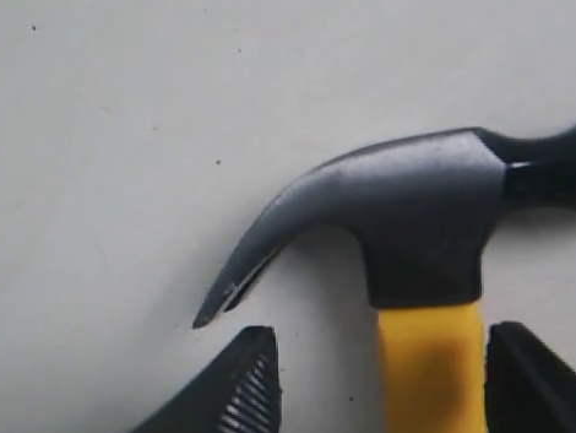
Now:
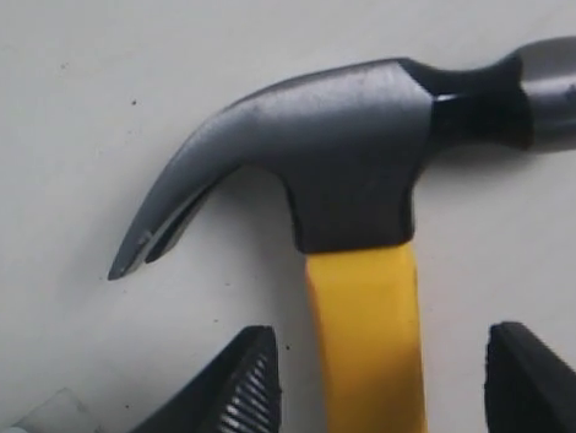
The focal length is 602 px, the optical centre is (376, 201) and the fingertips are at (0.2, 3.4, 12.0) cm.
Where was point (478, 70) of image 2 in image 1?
[550, 139]
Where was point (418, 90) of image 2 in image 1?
[491, 157]
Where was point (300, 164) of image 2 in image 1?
[377, 223]
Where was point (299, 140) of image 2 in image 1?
[377, 201]
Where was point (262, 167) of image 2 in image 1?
[339, 225]
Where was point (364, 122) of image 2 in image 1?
[439, 184]
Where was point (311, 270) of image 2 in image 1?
[382, 324]
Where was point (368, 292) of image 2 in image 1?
[437, 347]
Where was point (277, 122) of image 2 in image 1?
[356, 183]
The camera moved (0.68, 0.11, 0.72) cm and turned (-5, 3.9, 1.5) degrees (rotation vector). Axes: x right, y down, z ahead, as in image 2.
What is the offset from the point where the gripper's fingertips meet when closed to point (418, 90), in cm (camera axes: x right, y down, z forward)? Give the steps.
Same point in image 1: (491, 157)
Lens distortion: small
Without the rotation = (491, 157) rotated by (5, -3.9, -1.5) degrees = (448, 102)
Shift in x = 448 − 418 = 30 px
Pixels from centre = 448 − 376 = 72 px
Depth = (focal length × move right − pixels from centre × move ahead) ÷ shift = (602 × 0.68 − 72 × 0.72) ÷ 30 = (409.36 − 51.84) ÷ 30 = 357.52 ÷ 30 = 11.9 cm
Right of the camera = (x − centre x) × depth ÷ focal length = (418 − 376) × 11.9 ÷ 602 = 0.8 cm
Down from the camera = (y − centre y) × depth ÷ focal length = (90 − 201) × 11.9 ÷ 602 = -2.2 cm
Offset = (right, down, depth) − fingertips = (0.8, -2.2, 11.9) − (0.2, 3.4, 12.0) = (0.6, -5.6, -0.1) cm
Between the fingers? no
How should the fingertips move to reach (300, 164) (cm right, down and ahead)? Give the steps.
Same point in image 1: (377, 223)
Lens distortion: small
Without the rotation = (377, 223) rotated by (5, -3.9, -1.5) degrees = (336, 171)
Shift in x = 336 − 300 = 36 px
Pixels from centre = 336 − 376 = -40 px
Depth = (focal length × move right − pixels from centre × move ahead) ÷ shift = (602 × 0.68 − (-40) × 0.72) ÷ 36 = (409.36 − (-28.8)) ÷ 36 = 438.16 ÷ 36 = 12.2 cm
Right of the camera = (x − centre x) × depth ÷ focal length = (300 − 376) × 12.2 ÷ 602 = -1.5 cm
Down from the camera = (y − centre y) × depth ÷ focal length = (164 − 201) × 12.2 ÷ 602 = -0.7 cm
Offset = (right, down, depth) − fingertips = (-1.5, -0.7, 12.2) − (0.2, 3.4, 12.0) = (-1.7, -4.1, 0.2) cm
Between the fingers? no
